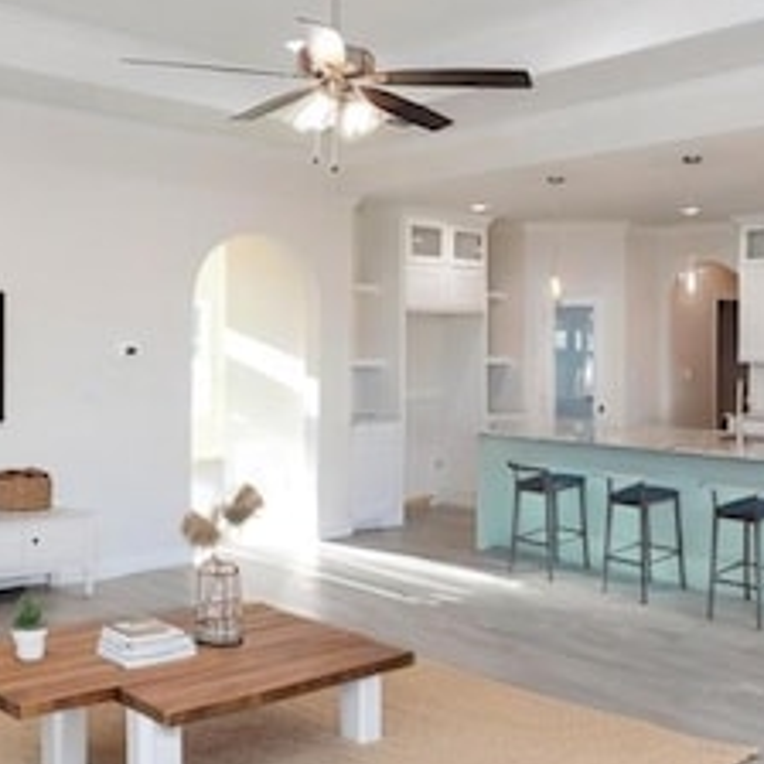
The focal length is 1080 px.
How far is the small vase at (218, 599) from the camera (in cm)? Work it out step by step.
Endpoints: (218, 552), (216, 647)
Physical span ~ 35.6 cm
Span in pixels = sqrt((218 - 216)**2 + (647 - 552)**2) = 95 px
Depth = focal length * physical span / span in pixels = 1080 * 35.6 / 95 = 404.7 cm
